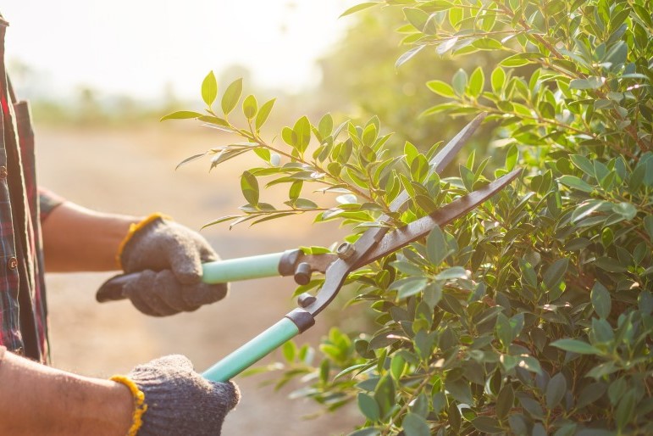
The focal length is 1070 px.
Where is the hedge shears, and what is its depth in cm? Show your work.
Position in the image: (327, 263)
Edge pixels: (100, 300), (517, 171)
Size in pixels = sqrt((517 - 100)^2 + (300 - 171)^2) = 436 px
Physical size ≈ 45.6 cm
Depth = focal length * physical size / size in pixels = 1070 * 45.6 / 436 = 111.9 cm
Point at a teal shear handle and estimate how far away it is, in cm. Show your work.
Position in the image: (226, 271)
Edge pixels: (96, 293), (309, 268)
Size in pixels = sqrt((309 - 96)^2 + (293 - 268)^2) = 214 px
Physical size ≈ 25.5 cm
Depth = focal length * physical size / size in pixels = 1070 * 25.5 / 214 = 127.5 cm
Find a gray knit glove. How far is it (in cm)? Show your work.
Position in the image: (181, 399)
Edge pixels: (127, 376), (226, 414)
Size in pixels = sqrt((226 - 127)^2 + (414 - 376)^2) = 106 px
Physical size ≈ 10.8 cm
Depth = focal length * physical size / size in pixels = 1070 * 10.8 / 106 = 109.0 cm
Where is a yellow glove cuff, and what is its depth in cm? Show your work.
Position in the image: (134, 231)
Edge pixels: (116, 262), (157, 212)
Size in pixels = sqrt((157 - 116)^2 + (262 - 212)^2) = 65 px
Physical size ≈ 8.6 cm
Depth = focal length * physical size / size in pixels = 1070 * 8.6 / 65 = 141.6 cm
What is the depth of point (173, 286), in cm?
135.6
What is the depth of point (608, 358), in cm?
91.3
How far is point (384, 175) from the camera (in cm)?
106.2
